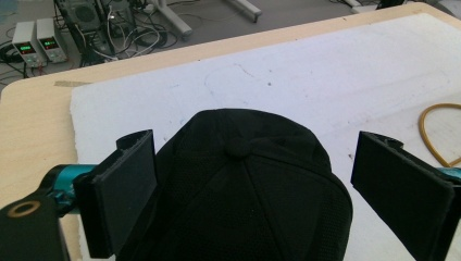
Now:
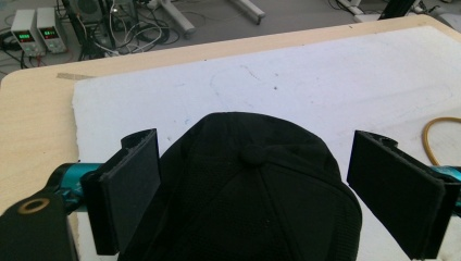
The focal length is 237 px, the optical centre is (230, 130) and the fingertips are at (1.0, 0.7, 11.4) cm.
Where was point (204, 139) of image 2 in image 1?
[192, 136]
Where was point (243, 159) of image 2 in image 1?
[227, 152]
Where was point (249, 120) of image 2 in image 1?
[238, 115]
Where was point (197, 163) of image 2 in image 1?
[184, 159]
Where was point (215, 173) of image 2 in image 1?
[202, 167]
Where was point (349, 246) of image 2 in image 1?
[336, 232]
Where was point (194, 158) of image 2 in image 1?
[181, 154]
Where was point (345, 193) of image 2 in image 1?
[332, 181]
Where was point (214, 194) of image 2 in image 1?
[200, 187]
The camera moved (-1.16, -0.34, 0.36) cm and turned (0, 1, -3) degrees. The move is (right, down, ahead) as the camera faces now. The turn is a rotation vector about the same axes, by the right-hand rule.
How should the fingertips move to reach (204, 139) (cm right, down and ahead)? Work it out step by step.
Match in image 1: (192, 136)
Lens distortion: small
With the camera's turn undone = (192, 136) rotated by (0, -1, 3) degrees = (187, 134)
Shift in x = 187 - 204 = -17 px
Pixels from centre = 187 - 230 = -43 px
Depth = (focal length · move right - pixels from centre · move ahead) / shift = (237 · (-1.16) - (-43) · 0.36) / (-17) = (-274.92 - (-15.48)) / (-17) = -259.44 / (-17) = 15.3 cm
Right of the camera = (x - centre x) · depth / focal length = (204 - 230) · 15.3 / 237 = -1.7 cm
Down from the camera = (y - centre y) · depth / focal length = (139 - 130) · 15.3 / 237 = 0.6 cm
From the fingertips = (right, down, depth) - fingertips = (-1.7, 0.6, 15.3) - (1.0, 0.7, 11.4) = (-2.7, -0.1, 3.9) cm
Between the fingers? no
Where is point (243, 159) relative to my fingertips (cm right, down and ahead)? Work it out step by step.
Match in image 1: (227, 152)
Lens distortion: small
With the camera's turn undone = (227, 152) rotated by (0, -1, 3) degrees = (222, 152)
Shift in x = 222 - 243 = -21 px
Pixels from centre = 222 - 230 = -8 px
Depth = (focal length · move right - pixels from centre · move ahead) / shift = (237 · (-1.16) - (-8) · 0.36) / (-21) = (-274.92 - (-2.88)) / (-21) = -272.04 / (-21) = 13.0 cm
Right of the camera = (x - centre x) · depth / focal length = (243 - 230) · 13.0 / 237 = 0.7 cm
Down from the camera = (y - centre y) · depth / focal length = (159 - 130) · 13.0 / 237 = 1.6 cm
From the fingertips = (right, down, depth) - fingertips = (0.7, 1.6, 13.0) - (1.0, 0.7, 11.4) = (-0.3, 0.9, 1.6) cm
Between the fingers? maybe
